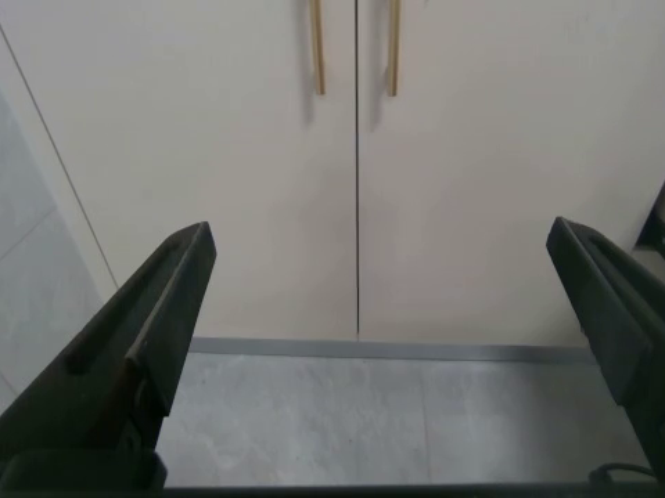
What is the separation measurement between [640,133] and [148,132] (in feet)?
1.99

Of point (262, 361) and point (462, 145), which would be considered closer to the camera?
point (462, 145)

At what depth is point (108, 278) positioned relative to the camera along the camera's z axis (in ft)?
2.41

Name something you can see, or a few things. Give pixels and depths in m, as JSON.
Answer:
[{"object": "matt cream cabinet doors", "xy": [491, 165], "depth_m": 0.573}]

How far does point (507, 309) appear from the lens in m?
0.72

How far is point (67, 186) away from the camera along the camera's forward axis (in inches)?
25.10

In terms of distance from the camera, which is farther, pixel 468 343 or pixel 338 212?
pixel 468 343

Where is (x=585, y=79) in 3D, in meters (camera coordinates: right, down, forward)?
(0.285, -0.191, 0.499)

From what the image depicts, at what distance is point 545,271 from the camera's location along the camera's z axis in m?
0.67

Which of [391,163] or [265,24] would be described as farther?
[391,163]

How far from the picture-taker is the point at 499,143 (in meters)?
0.55

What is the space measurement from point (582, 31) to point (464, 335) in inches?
19.12

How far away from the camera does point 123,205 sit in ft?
2.14

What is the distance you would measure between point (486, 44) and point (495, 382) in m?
0.61

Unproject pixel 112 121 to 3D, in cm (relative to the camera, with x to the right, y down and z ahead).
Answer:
(-27.3, -15.9, 57.4)

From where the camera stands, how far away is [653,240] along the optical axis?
24.18 inches

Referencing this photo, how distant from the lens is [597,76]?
0.50 meters

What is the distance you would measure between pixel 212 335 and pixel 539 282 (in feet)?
1.81
